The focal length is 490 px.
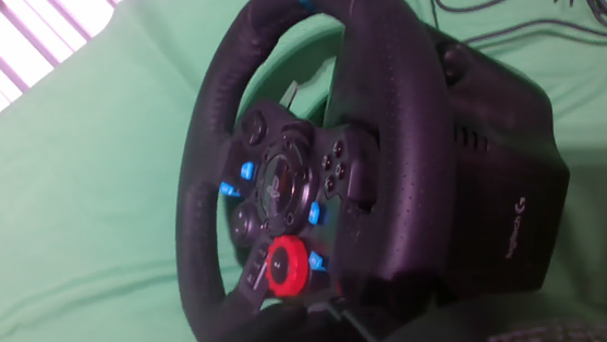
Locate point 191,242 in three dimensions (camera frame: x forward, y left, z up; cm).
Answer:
(38.4, 8.7, -5.5)

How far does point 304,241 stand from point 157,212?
27.9 centimetres

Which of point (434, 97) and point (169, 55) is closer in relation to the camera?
point (434, 97)

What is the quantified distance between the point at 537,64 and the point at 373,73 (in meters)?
0.284

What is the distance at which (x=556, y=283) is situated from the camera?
44.2cm

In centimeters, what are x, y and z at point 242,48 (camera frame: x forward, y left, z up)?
(36.0, 4.4, 8.9)

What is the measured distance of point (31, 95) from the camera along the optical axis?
20.73 inches

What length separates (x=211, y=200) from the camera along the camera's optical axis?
391mm

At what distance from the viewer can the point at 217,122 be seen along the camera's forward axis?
38.2 cm

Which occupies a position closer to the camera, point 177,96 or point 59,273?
point 177,96

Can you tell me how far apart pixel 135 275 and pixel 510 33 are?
430mm

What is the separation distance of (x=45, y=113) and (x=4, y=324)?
0.765 feet

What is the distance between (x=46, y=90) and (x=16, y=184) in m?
0.106

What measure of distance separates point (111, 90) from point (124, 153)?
0.064 metres

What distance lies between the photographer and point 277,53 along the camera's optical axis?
0.452 metres

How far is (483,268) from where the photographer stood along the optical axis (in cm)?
29.9

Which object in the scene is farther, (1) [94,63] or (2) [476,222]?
(1) [94,63]

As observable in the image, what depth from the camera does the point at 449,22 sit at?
44.4 cm

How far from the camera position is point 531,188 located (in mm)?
313

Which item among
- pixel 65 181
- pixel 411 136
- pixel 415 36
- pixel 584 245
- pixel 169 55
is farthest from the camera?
pixel 65 181

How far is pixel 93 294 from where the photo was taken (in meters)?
0.522

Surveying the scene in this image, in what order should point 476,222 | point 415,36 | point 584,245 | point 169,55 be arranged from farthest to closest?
point 169,55
point 584,245
point 476,222
point 415,36

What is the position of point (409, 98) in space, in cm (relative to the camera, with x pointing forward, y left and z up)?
(19.9, -4.3, 2.9)
